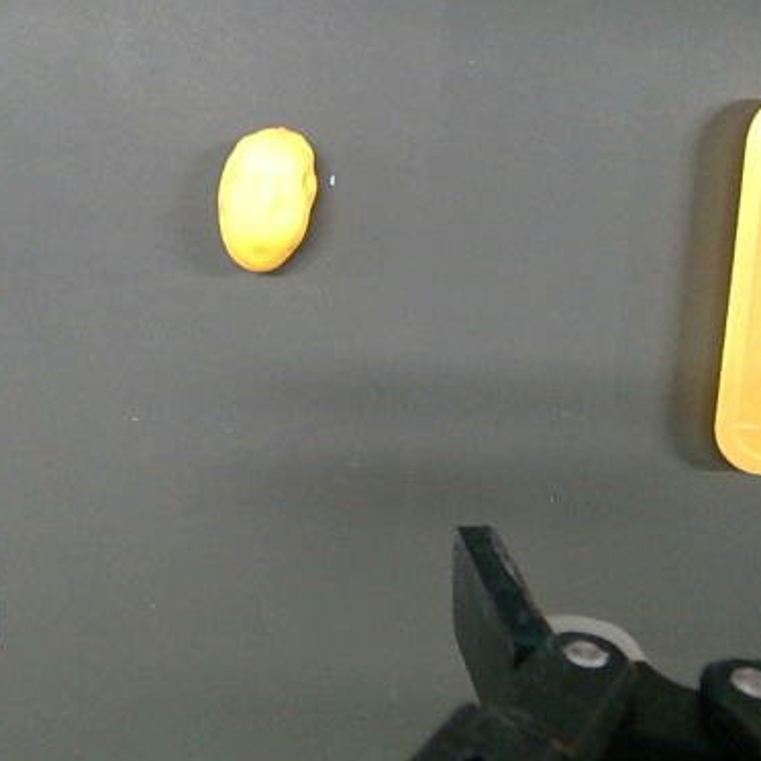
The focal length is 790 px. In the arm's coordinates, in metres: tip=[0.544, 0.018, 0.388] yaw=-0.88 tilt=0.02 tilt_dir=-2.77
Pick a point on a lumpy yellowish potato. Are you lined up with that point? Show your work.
Lumpy yellowish potato: pixel (266, 182)
Spot straight below the gripper: (265, 310)
Gap right in the picture ≈ 0.003 m
Gap up in the picture ≈ 0.088 m
Picture right, in the arm's axes = (cos(yaw), sin(yaw)) = (cos(-0.88), sin(-0.88)) = (0.637, -0.771)
Picture up, in the arm's axes = (-sin(yaw), cos(yaw)) = (0.771, 0.637)
Move = gap right × picture right + gap up × picture up = 0.003 × (0.637, -0.771) + 0.088 × (0.771, 0.637) = (0.070, 0.054) m
New position = tip + move = (0.544, 0.018) + (0.070, 0.054) = (0.614, 0.072) m
Length of the move = √(0.070² + 0.054²) = 0.088 m
Lined up (within 0.02 m)? 0.088 ≥ 0.02, so no
